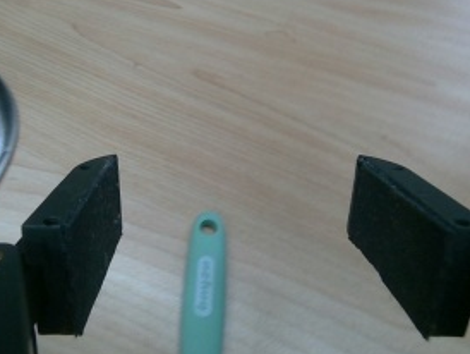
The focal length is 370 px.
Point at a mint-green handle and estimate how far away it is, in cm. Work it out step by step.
Pixel: (204, 280)
Opposite edges: (185, 286), (224, 288)
Span in pixels = √((224 − 185)² + (288 − 286)²) = 39 px
Real span ≈ 1.6 cm
Depth = focal length × real span / span in pixels = 370 × 1.6 / 39 = 15.2 cm
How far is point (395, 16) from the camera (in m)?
0.269
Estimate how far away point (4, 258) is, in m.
0.065
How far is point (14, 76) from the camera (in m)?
0.222
